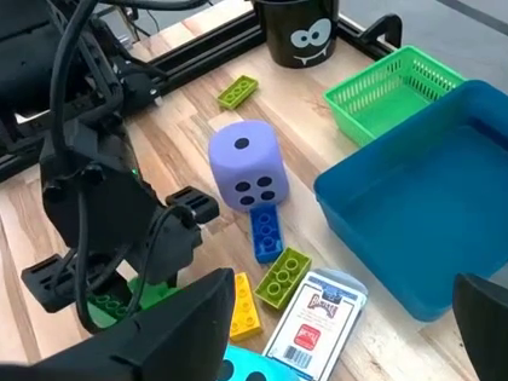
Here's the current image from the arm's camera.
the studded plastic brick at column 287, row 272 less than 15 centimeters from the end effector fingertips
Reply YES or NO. NO
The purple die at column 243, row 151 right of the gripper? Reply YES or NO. NO
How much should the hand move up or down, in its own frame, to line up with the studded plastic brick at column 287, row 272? down by 14.3 centimeters
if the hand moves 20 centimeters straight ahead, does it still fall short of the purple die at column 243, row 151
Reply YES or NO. YES
